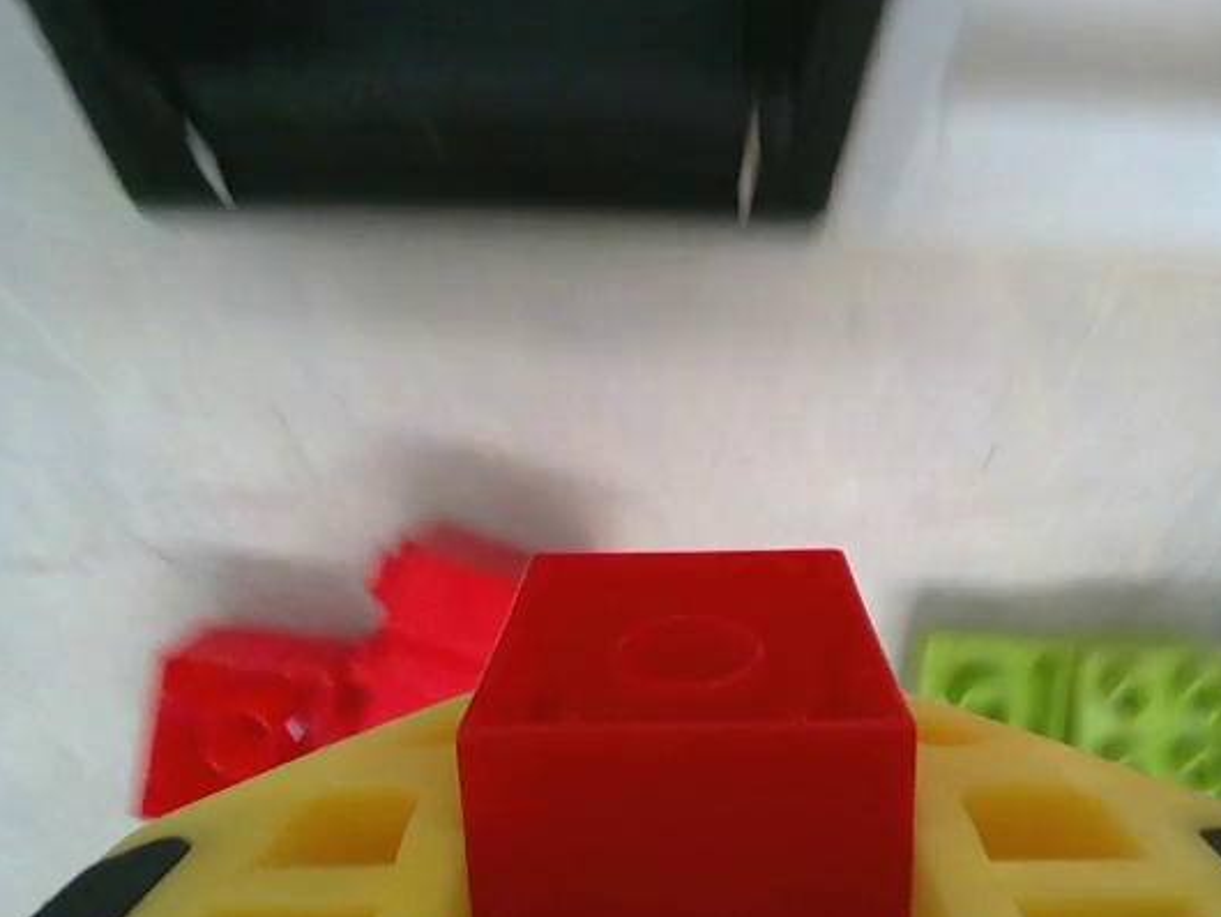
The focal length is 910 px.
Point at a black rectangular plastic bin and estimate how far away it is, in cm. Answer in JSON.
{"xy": [468, 120], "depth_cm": 14.5}
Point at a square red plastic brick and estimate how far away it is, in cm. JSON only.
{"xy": [685, 752], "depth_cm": 5.6}
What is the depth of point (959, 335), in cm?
19.9
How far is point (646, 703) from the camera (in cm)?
6.1
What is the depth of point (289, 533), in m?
0.19
